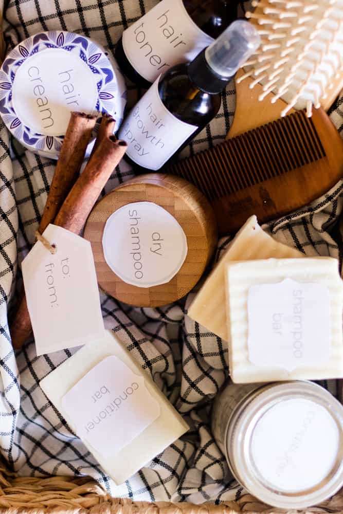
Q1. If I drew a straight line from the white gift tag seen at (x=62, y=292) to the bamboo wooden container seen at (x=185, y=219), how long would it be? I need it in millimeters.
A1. 86 mm

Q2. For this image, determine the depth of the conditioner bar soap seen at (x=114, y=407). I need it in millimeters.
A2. 463 mm

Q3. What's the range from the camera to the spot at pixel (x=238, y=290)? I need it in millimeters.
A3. 421 mm

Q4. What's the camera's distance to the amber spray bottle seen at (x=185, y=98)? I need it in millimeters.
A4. 435 mm

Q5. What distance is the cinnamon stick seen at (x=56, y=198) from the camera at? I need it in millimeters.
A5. 462 mm

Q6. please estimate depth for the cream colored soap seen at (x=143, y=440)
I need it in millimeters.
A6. 460 mm

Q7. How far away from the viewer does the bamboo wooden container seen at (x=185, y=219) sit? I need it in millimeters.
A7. 439 mm

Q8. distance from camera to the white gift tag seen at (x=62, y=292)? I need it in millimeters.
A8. 450 mm

